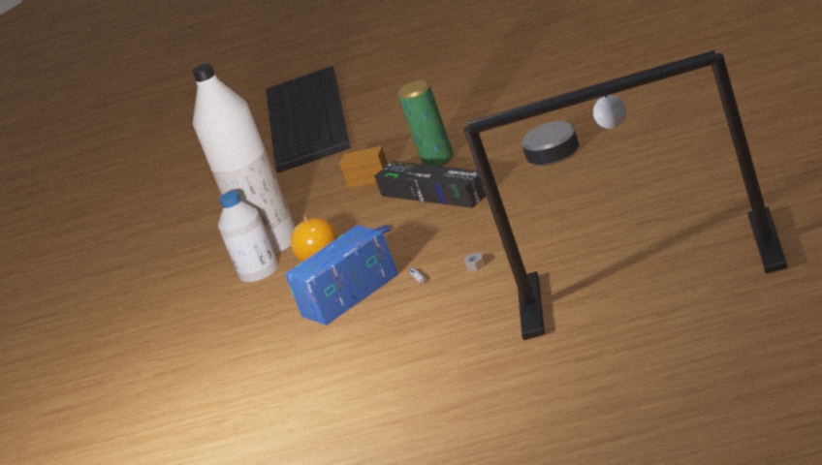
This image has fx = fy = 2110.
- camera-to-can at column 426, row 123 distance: 3.31m
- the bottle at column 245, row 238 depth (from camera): 3.17m
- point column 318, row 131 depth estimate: 3.59m
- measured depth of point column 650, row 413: 2.55m
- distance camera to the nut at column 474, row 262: 3.00m
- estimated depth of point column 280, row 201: 3.25m
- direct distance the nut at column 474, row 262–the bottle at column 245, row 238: 0.38m
